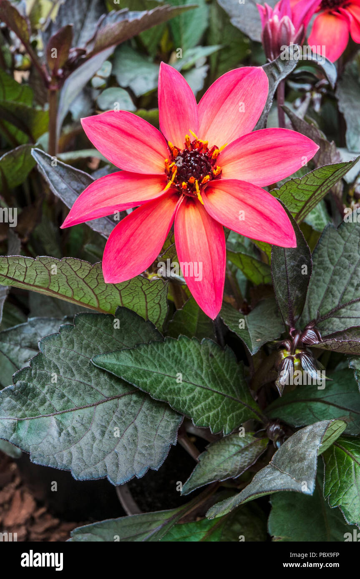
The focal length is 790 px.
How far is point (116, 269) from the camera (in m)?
0.246
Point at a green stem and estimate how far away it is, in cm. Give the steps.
Position in the image: (53, 121)
Edge pixels: (53, 89), (53, 156)
Apparent size = 156 - 89 = 67 px
Real size ≈ 3.1 cm
Depth = focal length × real size / apparent size = 790 × 3.1 / 67 = 36.6 cm
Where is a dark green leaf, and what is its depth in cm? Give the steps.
Position in the image: (187, 380)
Edge pixels: (95, 356), (260, 413)
Apparent size = √((260 - 95)² + (413 - 356)²) = 175 px
Real size ≈ 6.1 cm
Depth = focal length × real size / apparent size = 790 × 6.1 / 175 = 27.5 cm
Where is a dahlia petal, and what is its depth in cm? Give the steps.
Position in the image: (201, 254)
Edge pixels: (188, 197), (214, 318)
Apparent size = √((214 - 188)² + (318 - 197)²) = 124 px
Real size ≈ 3.8 cm
Depth = focal length × real size / apparent size = 790 × 3.8 / 124 = 24.2 cm
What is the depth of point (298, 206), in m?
0.280
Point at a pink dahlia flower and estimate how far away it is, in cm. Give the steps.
Position in the image: (192, 179)
Edge pixels: (104, 260), (267, 92)
Apparent size = √((267 - 104)² + (260 - 92)²) = 234 px
Real size ≈ 7.6 cm
Depth = focal length × real size / apparent size = 790 × 7.6 / 234 = 25.7 cm
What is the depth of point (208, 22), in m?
0.456
